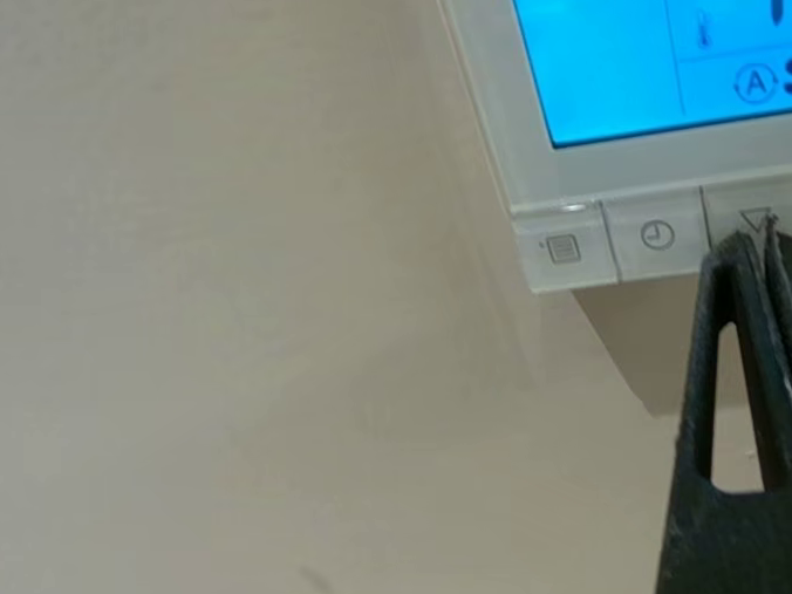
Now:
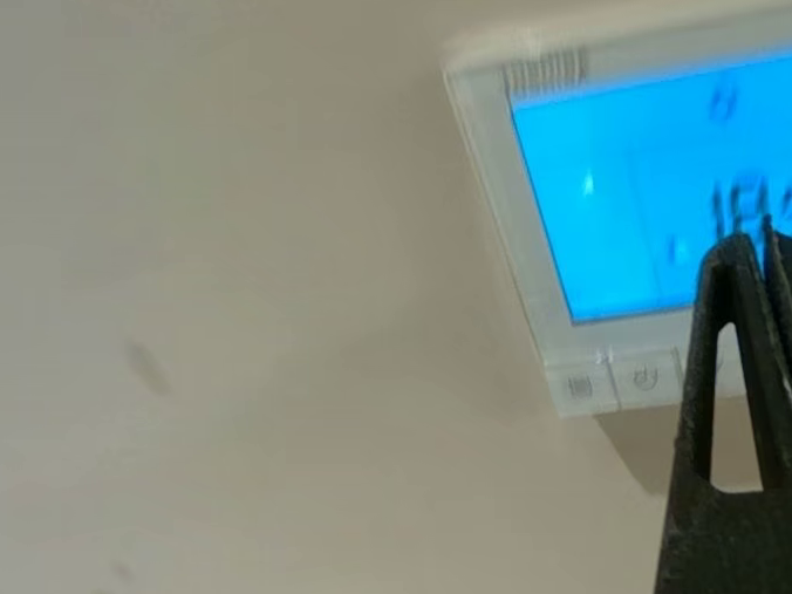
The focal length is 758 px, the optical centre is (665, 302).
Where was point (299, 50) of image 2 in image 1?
out of view
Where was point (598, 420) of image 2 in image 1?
[586, 301]
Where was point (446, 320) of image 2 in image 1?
[377, 163]
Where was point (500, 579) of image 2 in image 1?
[459, 523]
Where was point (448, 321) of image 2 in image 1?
[379, 165]
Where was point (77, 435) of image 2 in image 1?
out of view
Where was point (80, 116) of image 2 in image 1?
out of view
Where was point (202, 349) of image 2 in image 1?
[39, 207]
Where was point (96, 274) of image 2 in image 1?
out of view
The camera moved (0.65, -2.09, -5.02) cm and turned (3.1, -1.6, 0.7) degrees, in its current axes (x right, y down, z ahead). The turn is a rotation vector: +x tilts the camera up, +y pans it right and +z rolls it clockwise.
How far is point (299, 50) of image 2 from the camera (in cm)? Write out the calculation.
In image 1: out of view, so can't triangulate
Depth by eye ≈ 15.6 cm
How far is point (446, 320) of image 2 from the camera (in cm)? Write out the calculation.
In image 1: (377, 163)
Lens distortion: small
Corrected for the turn = (377, 163) rotated by (-3.1, 1.6, -0.7) degrees = (402, 210)
Parallax in y = 210 - 320 = -110 px
Pixels from centre = 210 - 302 = -92 px
Depth = (focal length · move down - pixels from centre · move ahead) / parallax = (758 · (-2.09) - (-92) · (-5.02)) / (-110) = (-1584.22 - 461.84) / (-110) = -2046.06 / (-110) = 18.6 cm
